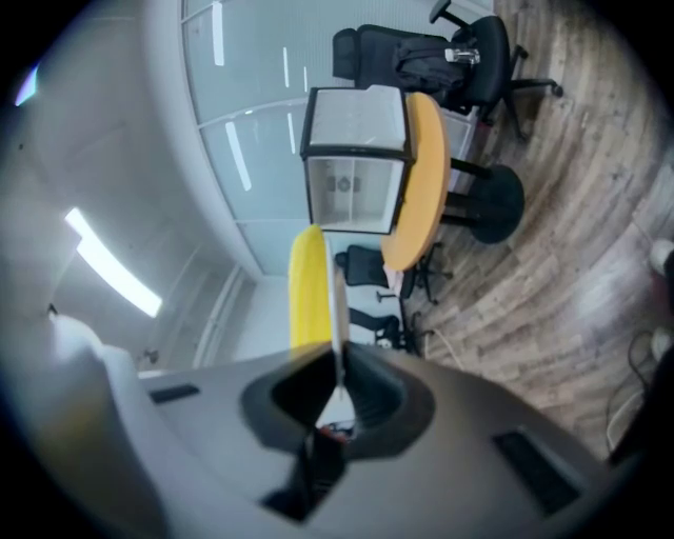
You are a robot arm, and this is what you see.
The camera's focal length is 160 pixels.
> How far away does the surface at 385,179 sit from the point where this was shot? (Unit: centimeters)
80.6 cm.
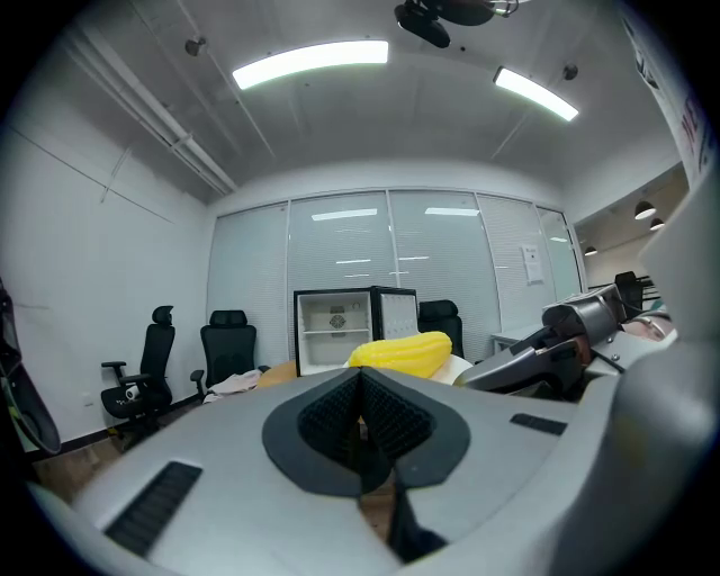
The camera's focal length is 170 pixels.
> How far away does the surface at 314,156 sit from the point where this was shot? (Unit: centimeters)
182.7 cm.
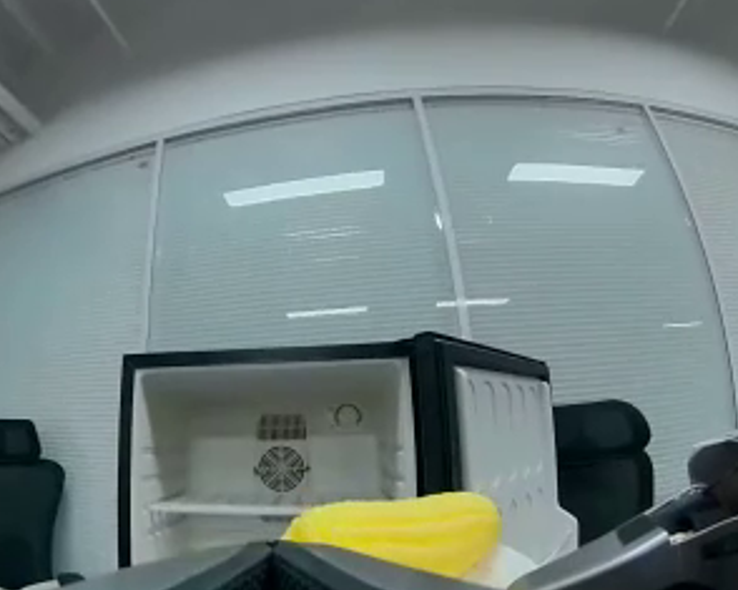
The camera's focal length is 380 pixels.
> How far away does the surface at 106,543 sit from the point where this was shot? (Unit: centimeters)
87.4 cm.
